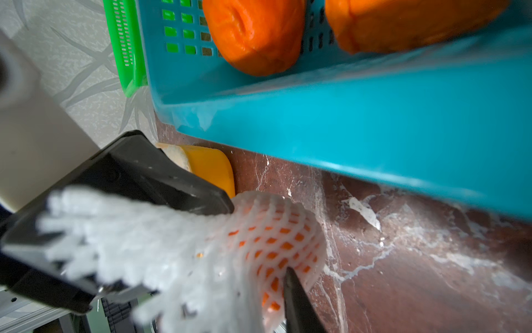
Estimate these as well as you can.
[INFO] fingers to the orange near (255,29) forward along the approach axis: 0.074m
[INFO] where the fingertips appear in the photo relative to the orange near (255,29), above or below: below
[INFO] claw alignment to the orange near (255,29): left by 0.004m and up by 0.107m
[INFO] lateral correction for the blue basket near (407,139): right
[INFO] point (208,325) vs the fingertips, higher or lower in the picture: lower
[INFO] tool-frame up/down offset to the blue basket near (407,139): up by 0.079m
